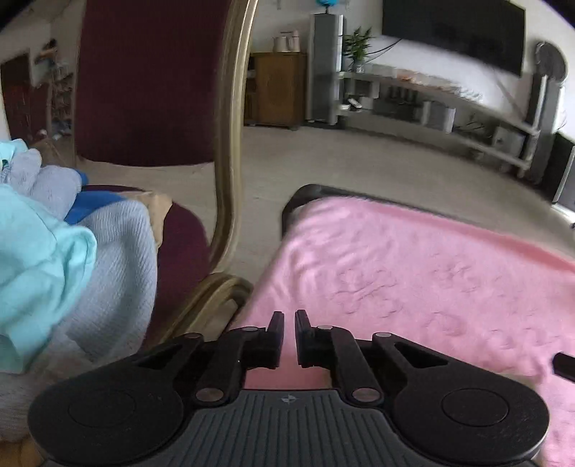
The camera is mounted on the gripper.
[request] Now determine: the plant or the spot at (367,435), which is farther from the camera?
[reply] Probably the plant.
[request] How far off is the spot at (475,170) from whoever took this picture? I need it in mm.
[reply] Looks like 1519 mm.
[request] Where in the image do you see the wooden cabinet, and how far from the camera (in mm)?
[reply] (277,90), 1681 mm
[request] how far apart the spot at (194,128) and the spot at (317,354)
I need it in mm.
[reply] My estimate is 259 mm.
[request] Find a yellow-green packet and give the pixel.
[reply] I can't answer that: there isn't a yellow-green packet in the photo.
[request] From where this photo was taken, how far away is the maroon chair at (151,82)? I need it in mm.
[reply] Close to 244 mm.
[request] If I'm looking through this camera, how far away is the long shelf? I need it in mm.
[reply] Estimated at 1455 mm.
